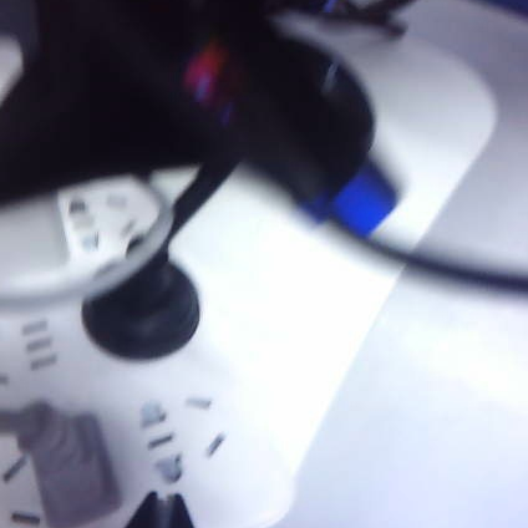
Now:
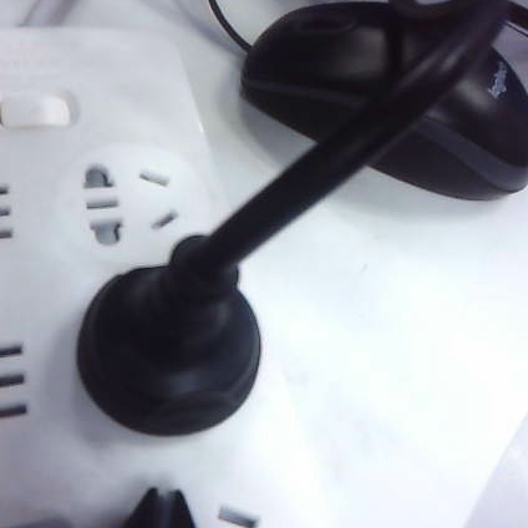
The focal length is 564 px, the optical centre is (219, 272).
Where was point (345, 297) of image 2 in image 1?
[255, 265]
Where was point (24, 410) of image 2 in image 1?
[55, 359]
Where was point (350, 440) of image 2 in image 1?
[267, 355]
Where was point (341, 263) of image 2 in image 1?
[250, 243]
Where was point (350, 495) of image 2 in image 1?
[270, 388]
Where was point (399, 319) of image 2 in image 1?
[293, 274]
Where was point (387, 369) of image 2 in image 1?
[288, 307]
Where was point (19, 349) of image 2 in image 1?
[43, 325]
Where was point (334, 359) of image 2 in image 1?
[251, 307]
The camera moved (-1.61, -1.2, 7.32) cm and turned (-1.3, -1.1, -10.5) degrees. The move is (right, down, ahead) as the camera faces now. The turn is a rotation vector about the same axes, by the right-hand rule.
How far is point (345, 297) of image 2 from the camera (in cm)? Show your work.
In image 1: (255, 265)
Lens distortion: small
Corrected for the turn = (255, 265) rotated by (1.3, 1.1, 10.5) degrees = (268, 260)
Shift in x = 268 - 345 = -77 px
Pixels from centre = 268 - 219 = 49 px
Depth = (focal length × move right - pixels from centre × move ahead) / shift = (564 × (-1.61) - 49 × 7.32) / (-77) = (-908.04 - 358.68) / (-77) = -1266.72 / (-77) = 16.5 cm
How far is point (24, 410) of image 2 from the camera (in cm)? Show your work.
In image 1: (55, 359)
Lens distortion: small
Corrected for the turn = (55, 359) rotated by (1.3, 1.1, 10.5) degrees = (55, 316)
Shift in y = 316 - 410 = -94 px
Pixels from centre = 316 - 272 = 44 px
Depth = (focal length × move down - pixels from centre × move ahead) / shift = (564 × (-1.2) - 44 × 7.32) / (-94) = (-676.8 - 322.08) / (-94) = -998.88 / (-94) = 10.6 cm
